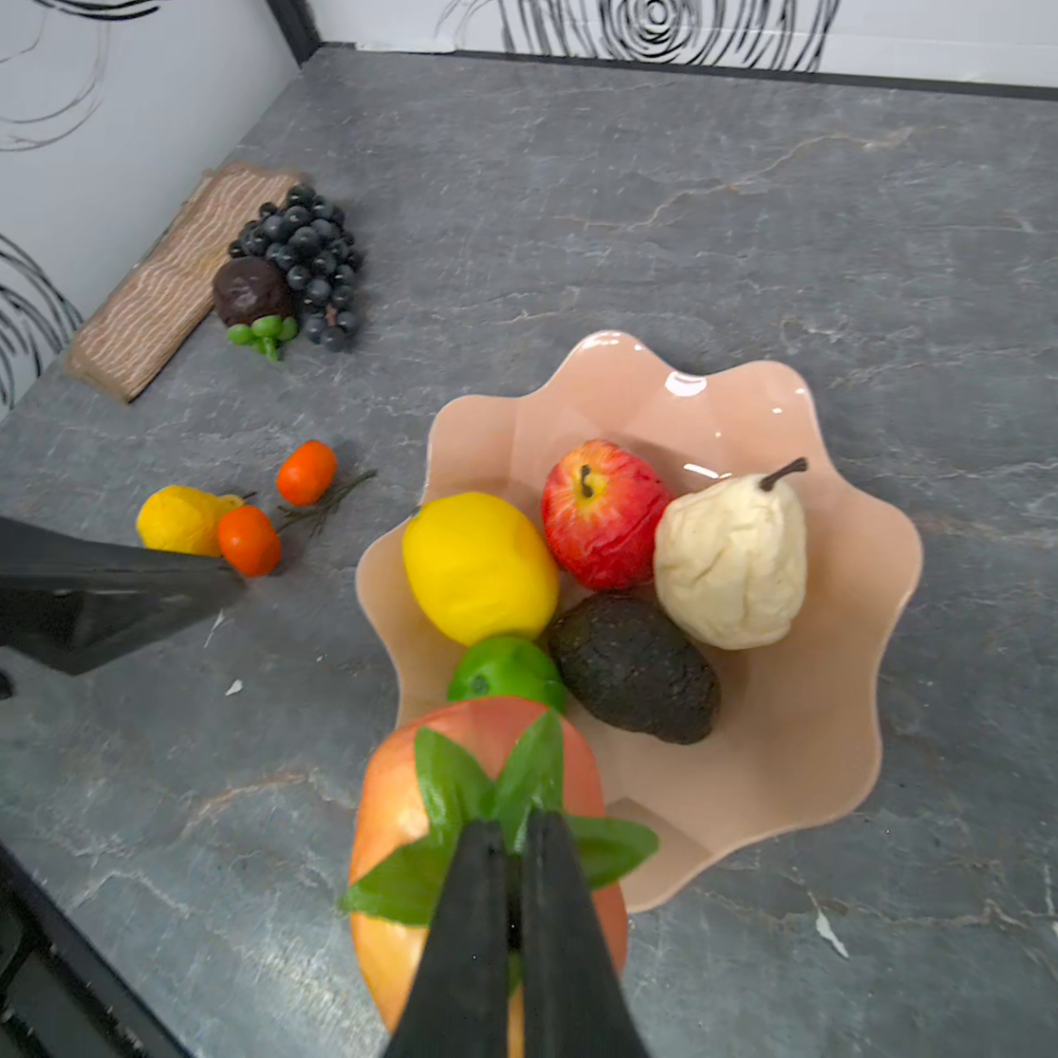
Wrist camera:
Going from the apple located at column 608, row 498 to the fruit bowl located at column 779, row 770 in camera left/right, up/down and forward/back terms: 6 cm right, 10 cm down and 4 cm back.
the on-screen vertical direction for getting the apple to the avocado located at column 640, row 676 is down
